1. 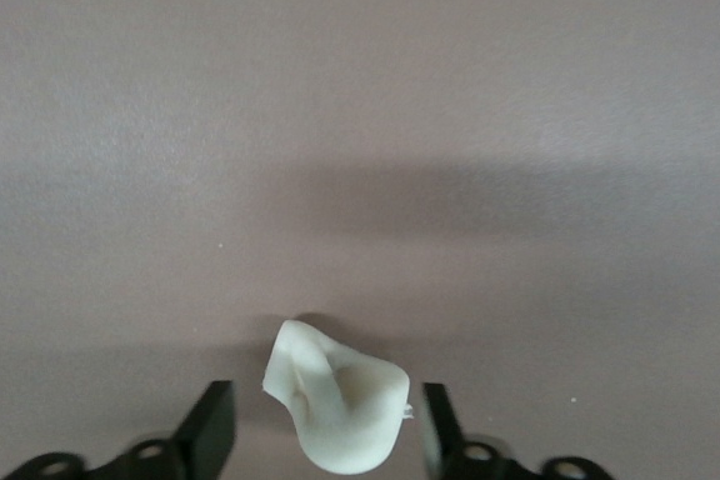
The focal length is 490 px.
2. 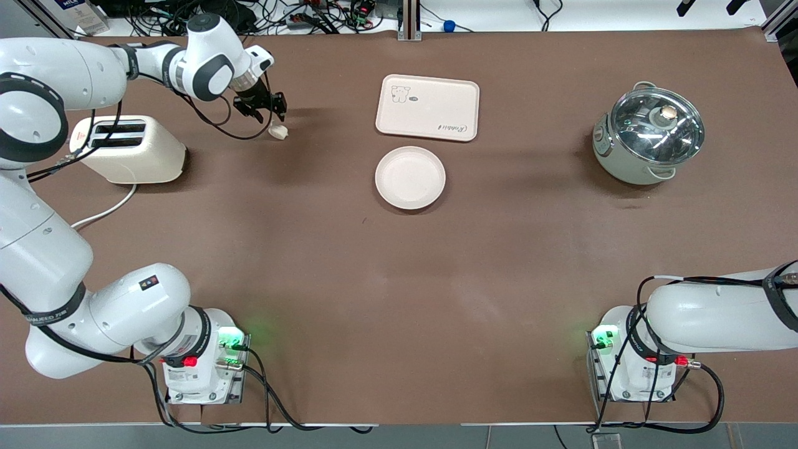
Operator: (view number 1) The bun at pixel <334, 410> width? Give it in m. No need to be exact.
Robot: 0.06
